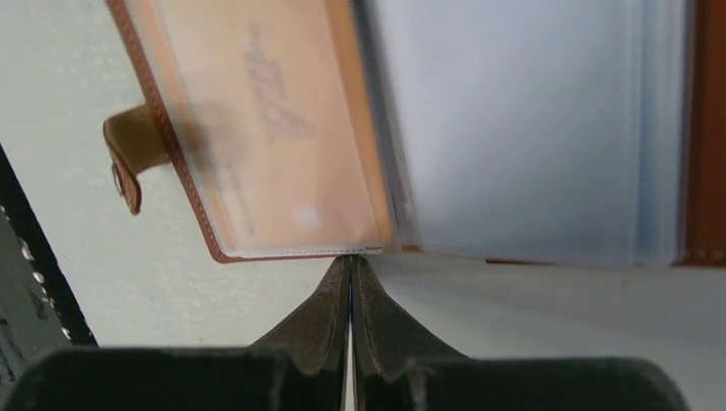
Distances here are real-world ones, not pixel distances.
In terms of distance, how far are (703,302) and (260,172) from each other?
133mm

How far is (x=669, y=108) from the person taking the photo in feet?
0.333

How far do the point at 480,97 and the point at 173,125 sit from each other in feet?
0.314

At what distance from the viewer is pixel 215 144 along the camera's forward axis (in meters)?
0.140

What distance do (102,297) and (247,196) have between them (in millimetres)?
112

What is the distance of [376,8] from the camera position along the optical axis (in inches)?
4.36

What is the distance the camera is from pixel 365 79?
11.8 cm

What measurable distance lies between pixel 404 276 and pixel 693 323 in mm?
83

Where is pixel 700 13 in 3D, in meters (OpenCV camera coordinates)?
(0.071, -0.040, 0.094)

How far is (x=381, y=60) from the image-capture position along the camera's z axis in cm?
11.5

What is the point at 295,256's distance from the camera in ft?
0.500

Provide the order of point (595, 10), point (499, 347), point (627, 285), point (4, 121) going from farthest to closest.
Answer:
point (4, 121) > point (499, 347) > point (627, 285) > point (595, 10)

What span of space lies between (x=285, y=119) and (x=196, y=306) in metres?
0.100

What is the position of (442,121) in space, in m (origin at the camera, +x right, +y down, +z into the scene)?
(0.021, -0.022, 0.116)

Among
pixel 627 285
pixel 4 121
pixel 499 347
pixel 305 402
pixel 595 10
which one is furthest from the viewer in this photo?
pixel 4 121

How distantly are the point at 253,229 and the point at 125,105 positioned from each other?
6.4 centimetres

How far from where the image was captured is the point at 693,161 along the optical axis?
105mm

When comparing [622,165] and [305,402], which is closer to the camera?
[305,402]

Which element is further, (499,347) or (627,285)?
(499,347)

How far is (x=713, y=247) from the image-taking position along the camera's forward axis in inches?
4.43

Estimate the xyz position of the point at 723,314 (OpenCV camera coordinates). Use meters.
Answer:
(0.099, 0.030, 0.121)

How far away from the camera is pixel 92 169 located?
0.171 metres

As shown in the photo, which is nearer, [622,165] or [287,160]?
[622,165]
